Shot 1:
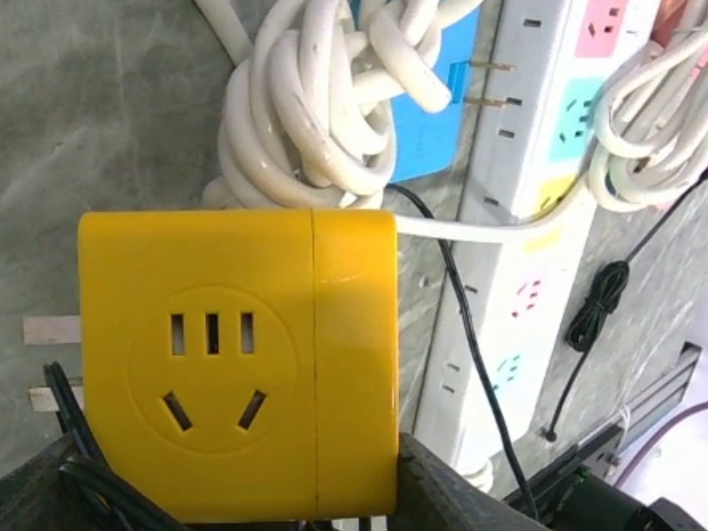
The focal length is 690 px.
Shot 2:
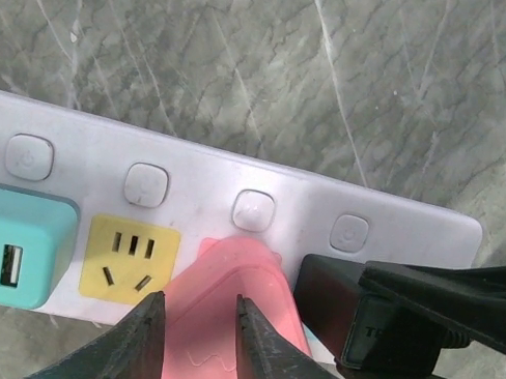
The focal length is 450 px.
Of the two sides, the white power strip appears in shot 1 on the right.
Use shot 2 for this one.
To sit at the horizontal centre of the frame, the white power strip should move right.
